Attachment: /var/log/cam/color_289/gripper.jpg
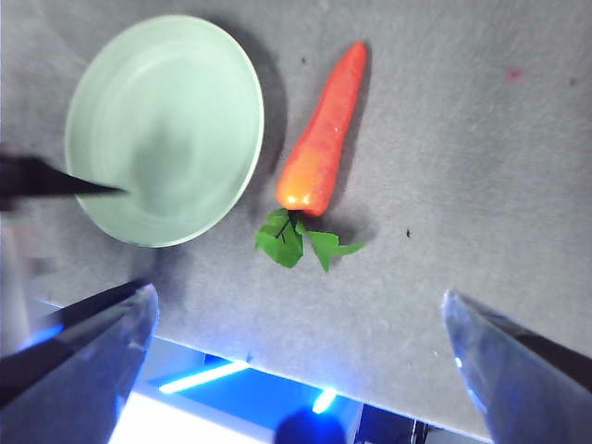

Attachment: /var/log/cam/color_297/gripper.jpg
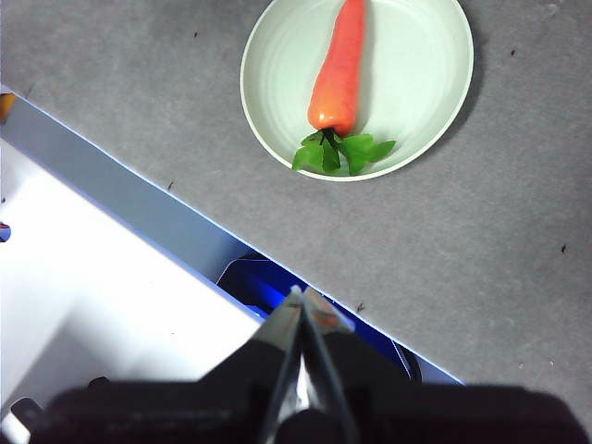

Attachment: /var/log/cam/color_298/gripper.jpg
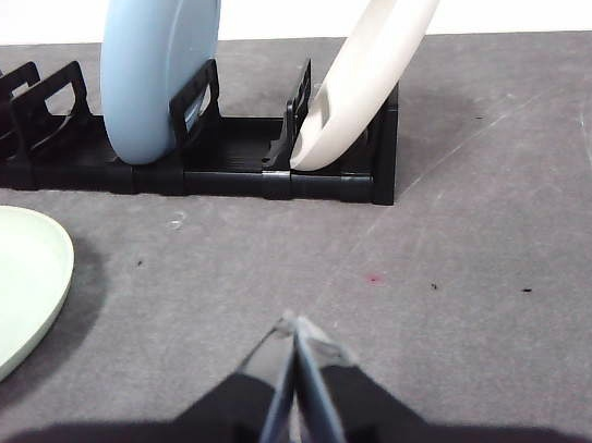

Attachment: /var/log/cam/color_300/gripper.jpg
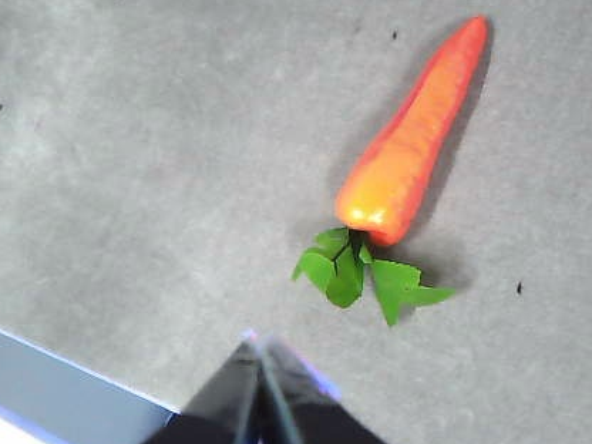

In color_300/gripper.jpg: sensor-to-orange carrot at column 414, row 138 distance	0.347 metres.
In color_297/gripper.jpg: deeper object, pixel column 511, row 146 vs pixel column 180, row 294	Pixel column 180, row 294.
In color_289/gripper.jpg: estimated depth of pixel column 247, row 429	0.348 metres.
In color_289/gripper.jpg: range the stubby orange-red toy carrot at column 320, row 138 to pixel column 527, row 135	0.144 metres.
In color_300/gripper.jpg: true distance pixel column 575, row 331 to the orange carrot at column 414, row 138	0.126 metres.
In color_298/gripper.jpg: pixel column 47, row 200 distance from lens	0.412 metres.
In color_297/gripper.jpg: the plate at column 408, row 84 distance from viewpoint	0.370 metres.
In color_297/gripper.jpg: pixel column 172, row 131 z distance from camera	0.425 metres.
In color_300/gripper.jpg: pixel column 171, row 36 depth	0.450 metres.
